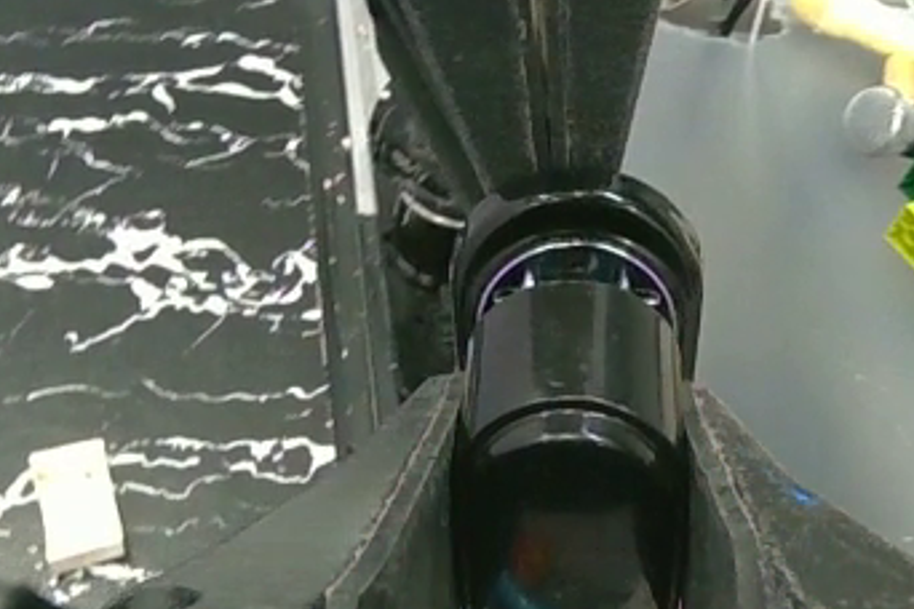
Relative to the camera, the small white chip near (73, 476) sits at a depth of 459 mm.
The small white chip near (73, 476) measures 30 mm across.
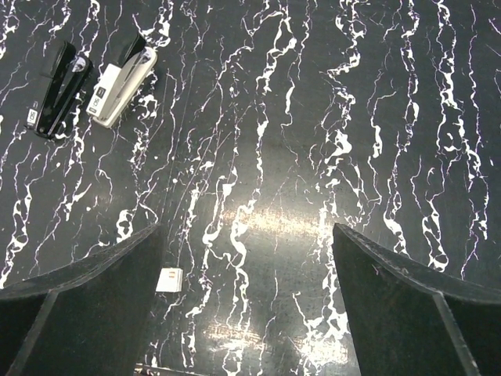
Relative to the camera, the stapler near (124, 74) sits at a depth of 468 mm.
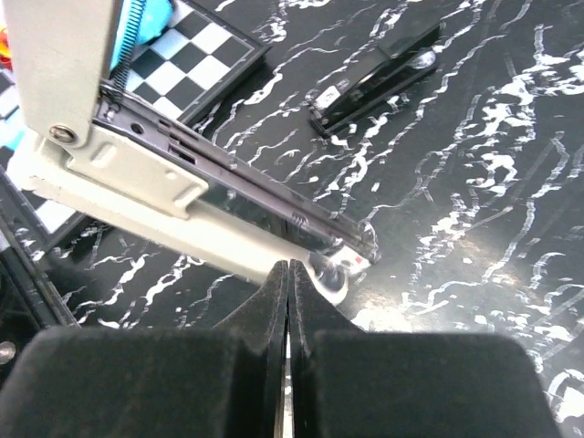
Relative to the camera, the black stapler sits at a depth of 335 mm.
